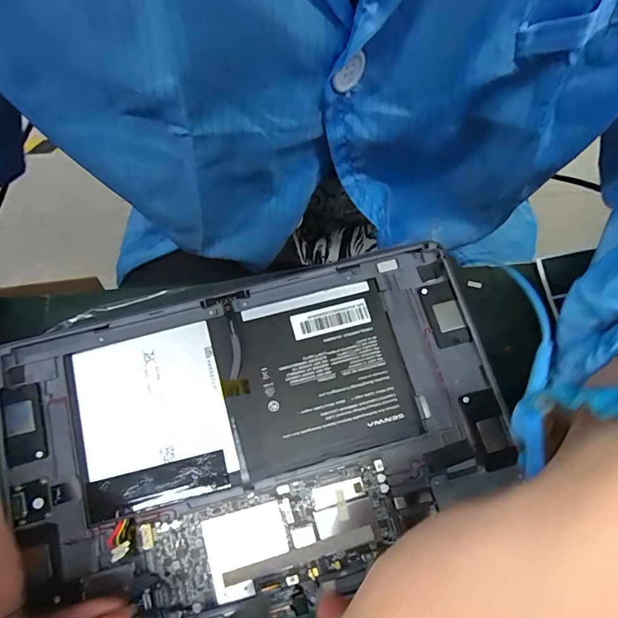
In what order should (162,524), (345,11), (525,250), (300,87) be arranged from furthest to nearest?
(525,250) > (300,87) > (345,11) > (162,524)

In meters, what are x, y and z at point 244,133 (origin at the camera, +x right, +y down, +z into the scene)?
(-0.036, -0.095, 0.240)

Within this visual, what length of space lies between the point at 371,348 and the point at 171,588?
6.12 inches

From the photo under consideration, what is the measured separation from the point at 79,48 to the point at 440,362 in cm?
22.8

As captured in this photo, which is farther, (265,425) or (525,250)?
(525,250)

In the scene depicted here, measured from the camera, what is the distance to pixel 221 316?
225 millimetres

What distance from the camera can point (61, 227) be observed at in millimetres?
1003

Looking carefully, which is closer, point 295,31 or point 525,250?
point 295,31

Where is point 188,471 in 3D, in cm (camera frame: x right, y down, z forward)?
(-6.1, 8.4, 19.5)

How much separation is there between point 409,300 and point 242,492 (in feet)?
0.454

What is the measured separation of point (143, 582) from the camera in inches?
6.84

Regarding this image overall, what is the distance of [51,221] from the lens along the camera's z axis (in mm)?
978

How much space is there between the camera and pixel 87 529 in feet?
0.596

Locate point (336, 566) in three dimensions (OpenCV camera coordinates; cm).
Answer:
(1.3, 12.5, 18.0)

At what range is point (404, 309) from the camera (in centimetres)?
23.1

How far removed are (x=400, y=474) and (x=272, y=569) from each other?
0.256 feet

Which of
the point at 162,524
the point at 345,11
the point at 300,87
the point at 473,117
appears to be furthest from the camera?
the point at 473,117

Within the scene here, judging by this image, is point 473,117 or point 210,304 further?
point 473,117

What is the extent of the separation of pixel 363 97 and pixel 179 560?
0.261 metres

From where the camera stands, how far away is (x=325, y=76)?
22.7 centimetres

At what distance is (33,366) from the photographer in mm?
210

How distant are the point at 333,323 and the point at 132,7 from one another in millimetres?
165

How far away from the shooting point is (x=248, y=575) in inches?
6.96
